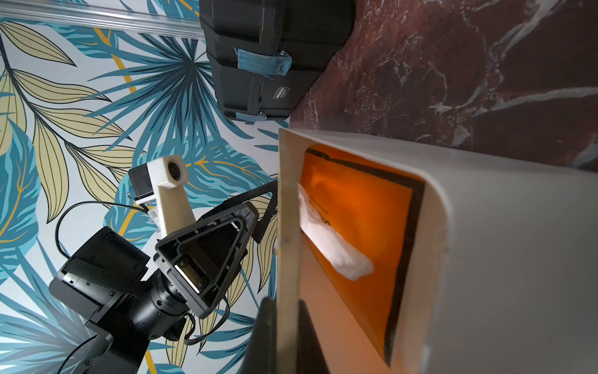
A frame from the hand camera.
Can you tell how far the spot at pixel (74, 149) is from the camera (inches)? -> Roughly 21.4 in
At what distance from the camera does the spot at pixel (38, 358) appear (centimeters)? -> Roughly 52.8 cm
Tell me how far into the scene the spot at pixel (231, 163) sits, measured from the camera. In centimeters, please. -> Roughly 64.8 cm
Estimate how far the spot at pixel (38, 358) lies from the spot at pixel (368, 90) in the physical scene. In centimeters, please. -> Roughly 85.5 cm
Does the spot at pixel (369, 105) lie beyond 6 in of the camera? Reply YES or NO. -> YES
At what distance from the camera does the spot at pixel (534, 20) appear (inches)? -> Roughly 4.6 in
